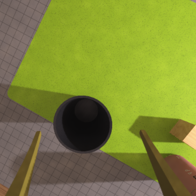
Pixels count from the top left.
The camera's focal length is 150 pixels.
**Which way is the can at (193, 179) from the gripper, left or right?
A: right
B: left**
A

**distance camera the can at (193, 179)
A: 214mm
B: 100mm**
A

**The block at (192, 135), relative to the gripper: left side or right side?
A: left
B: right**
B

**Distance, please: fingertips to the cup at (83, 124).
A: 150mm
B: 89mm
C: 425mm
D: 253mm**
A

**30mm forward along the gripper axis — would that still leave it short of the block at (192, 135)?
A: No
B: Yes**
B

